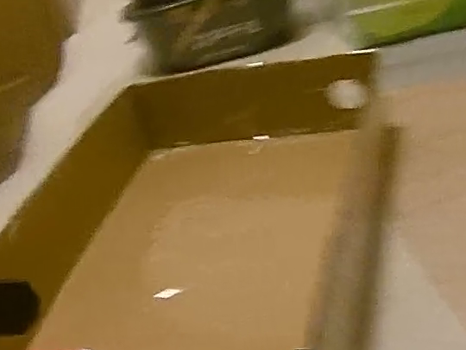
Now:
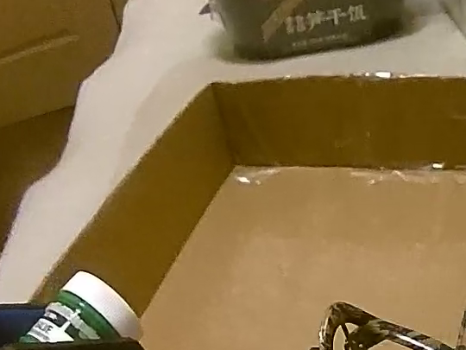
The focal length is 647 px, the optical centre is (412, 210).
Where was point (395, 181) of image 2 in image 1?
[274, 146]
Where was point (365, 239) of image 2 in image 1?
[246, 186]
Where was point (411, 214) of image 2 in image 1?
[280, 166]
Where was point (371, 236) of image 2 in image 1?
[250, 184]
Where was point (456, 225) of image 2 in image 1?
[313, 170]
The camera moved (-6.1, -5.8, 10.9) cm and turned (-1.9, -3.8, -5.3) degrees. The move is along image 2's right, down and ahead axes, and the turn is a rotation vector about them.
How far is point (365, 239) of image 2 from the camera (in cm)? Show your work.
Same point in image 1: (246, 186)
Lens distortion: small
Corrected for the turn = (246, 186) rotated by (1.9, 3.8, 5.3) degrees = (295, 152)
Shift in y = 152 - 239 = -87 px
Pixels from centre = 152 - 210 = -58 px
Depth = (focal length · move down - pixels from centre · move ahead) / shift = (647 · (-5.8) - (-58) · 10.9) / (-87) = (-3752.6 - (-632.2)) / (-87) = -3120.4 / (-87) = 35.9 cm
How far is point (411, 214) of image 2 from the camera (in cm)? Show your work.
Same point in image 1: (280, 166)
Lens distortion: small
Corrected for the turn = (280, 166) rotated by (1.9, 3.8, 5.3) degrees = (329, 135)
Shift in x = 329 - 411 = -82 px
Pixels from centre = 329 - 412 = -83 px
Depth = (focal length · move right - pixels from centre · move ahead) / shift = (647 · (-6.1) - (-83) · 10.9) / (-82) = (-3946.7 - (-904.7)) / (-82) = -3042 / (-82) = 37.1 cm
